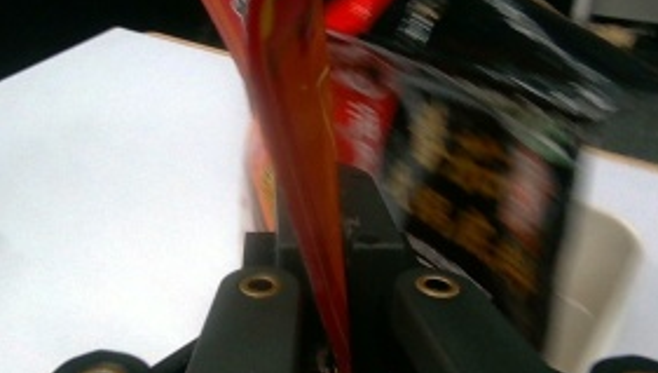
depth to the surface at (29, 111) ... 57 centimeters
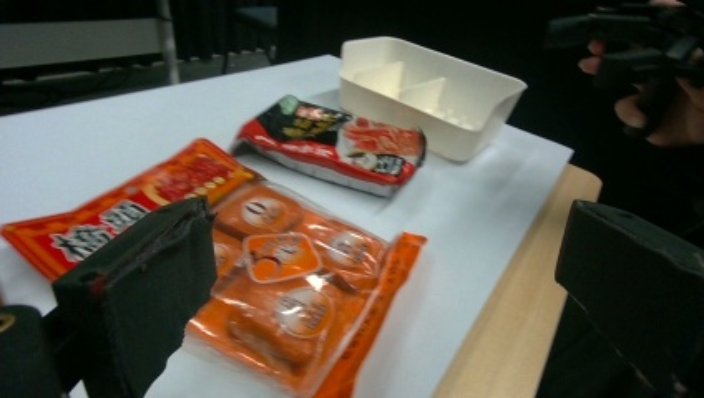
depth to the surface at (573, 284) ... 9 centimeters
